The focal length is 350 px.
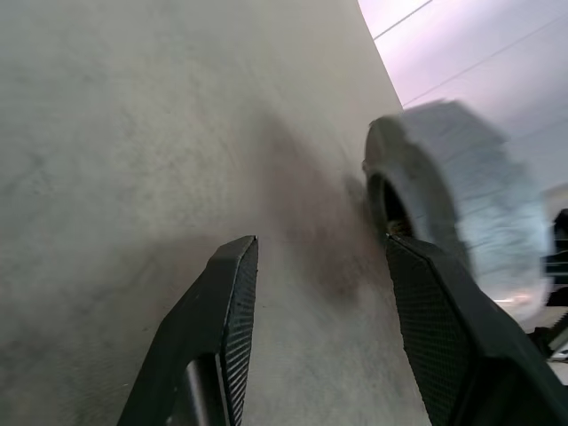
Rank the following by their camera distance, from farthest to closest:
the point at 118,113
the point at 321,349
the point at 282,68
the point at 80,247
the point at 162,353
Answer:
the point at 282,68
the point at 321,349
the point at 118,113
the point at 80,247
the point at 162,353

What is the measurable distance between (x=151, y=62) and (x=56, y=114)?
0.163 ft

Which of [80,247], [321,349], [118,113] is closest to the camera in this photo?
[80,247]

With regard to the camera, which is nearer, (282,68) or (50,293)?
(50,293)

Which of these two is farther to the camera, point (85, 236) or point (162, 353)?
point (85, 236)

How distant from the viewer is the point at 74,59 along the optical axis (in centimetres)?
10.5

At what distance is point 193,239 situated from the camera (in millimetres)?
115

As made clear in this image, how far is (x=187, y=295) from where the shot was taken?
0.240ft

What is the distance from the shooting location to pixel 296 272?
148 mm

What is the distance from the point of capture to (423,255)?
7.8 cm

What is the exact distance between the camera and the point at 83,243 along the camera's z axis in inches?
3.42

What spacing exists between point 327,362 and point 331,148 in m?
0.129

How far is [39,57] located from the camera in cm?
9.6

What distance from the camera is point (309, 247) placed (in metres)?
0.163

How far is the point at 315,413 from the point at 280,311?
3.8 centimetres

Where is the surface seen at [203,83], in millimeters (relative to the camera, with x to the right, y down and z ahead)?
(-36, -57, 152)

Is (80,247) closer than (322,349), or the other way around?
(80,247)

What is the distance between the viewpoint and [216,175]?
0.443ft

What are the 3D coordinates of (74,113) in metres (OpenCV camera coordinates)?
(-0.060, -0.029, 0.098)

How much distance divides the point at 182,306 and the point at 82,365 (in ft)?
0.095

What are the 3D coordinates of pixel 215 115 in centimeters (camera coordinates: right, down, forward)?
(-3.0, -4.2, 14.9)

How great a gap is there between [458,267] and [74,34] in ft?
0.420

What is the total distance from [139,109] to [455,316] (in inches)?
4.38
